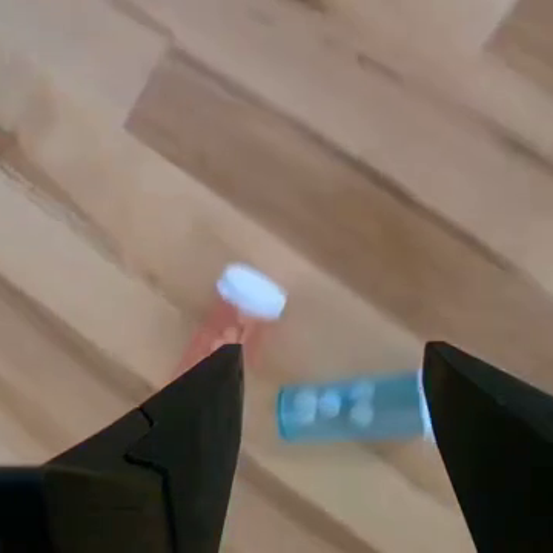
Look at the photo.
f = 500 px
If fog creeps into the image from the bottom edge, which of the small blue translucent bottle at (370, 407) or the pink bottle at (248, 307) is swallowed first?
the small blue translucent bottle

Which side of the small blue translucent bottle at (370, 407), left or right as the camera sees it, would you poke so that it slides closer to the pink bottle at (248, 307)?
right

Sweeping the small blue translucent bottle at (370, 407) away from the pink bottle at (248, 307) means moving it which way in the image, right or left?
right

